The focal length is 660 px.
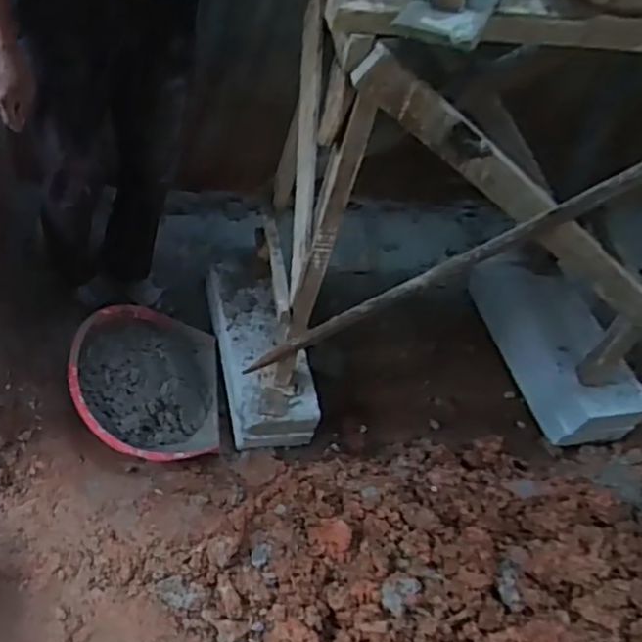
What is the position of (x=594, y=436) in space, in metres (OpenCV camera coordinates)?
(0.630, 0.304, 1.863)

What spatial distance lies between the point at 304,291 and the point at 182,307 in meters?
0.59

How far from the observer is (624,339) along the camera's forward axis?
1725 mm

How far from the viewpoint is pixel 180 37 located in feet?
4.45

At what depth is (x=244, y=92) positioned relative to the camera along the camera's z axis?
1860 mm

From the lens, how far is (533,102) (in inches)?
83.25

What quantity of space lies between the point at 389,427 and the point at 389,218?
2.463ft

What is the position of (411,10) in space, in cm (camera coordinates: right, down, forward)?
(10.3, -44.2, 106.7)

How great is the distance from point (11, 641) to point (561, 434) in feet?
4.70

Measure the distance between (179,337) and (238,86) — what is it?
68.9cm

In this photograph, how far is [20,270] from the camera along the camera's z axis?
1556mm

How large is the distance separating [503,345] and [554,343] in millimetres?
125

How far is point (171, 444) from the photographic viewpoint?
5.147 ft

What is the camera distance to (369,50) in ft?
3.62

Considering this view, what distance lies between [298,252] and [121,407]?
55.9 cm

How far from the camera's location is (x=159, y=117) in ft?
4.65

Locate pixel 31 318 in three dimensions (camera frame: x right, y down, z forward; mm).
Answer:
(-761, -9, 1584)

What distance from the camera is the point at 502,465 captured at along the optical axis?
68.45 inches
